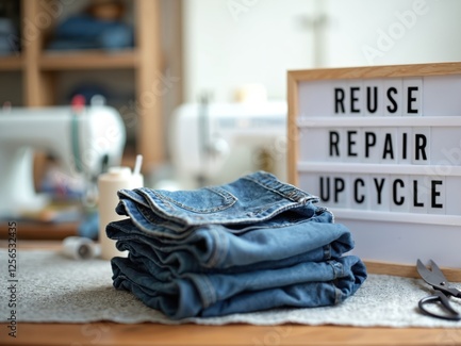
what depth is the stack of folded jeans at
Give it in millimeters.
1121 mm.
distance camera the scissors
Give it in millimeters.
Depth: 1210 mm.
how about point 193,252, is it farther than 500 mm from the camera
Yes
At what distance from the camera does the lightbox sign appear in millimeters?
Roughly 1365 mm from the viewpoint.
Which is nearer to the camera, would you say: point 220,285 or point 295,102?
Point 220,285 is nearer.
Compare the depth of point 290,237 and the thread spool located at 112,201; which is closer to the camera?
It's point 290,237.
Can you measure the scissors located at 448,291 to the lightbox sign located at 401,160 in millimeters?
About 230 mm apart.
Find the real distance, not the image one, between the thread spool located at 112,201 and the stack of folded jeans located at 232,248. Give it in millimeters.
Somewhere around 394 mm.
